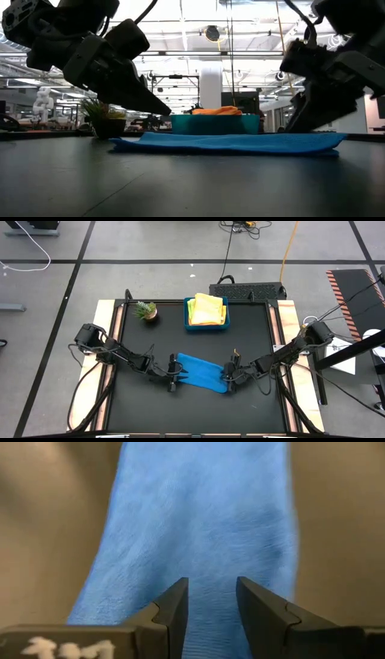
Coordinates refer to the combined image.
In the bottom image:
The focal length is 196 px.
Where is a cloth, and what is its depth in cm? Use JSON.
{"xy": [204, 508], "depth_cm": 14.5}
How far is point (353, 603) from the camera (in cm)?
11.1
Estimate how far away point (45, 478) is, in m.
0.178
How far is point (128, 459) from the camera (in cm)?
17.0
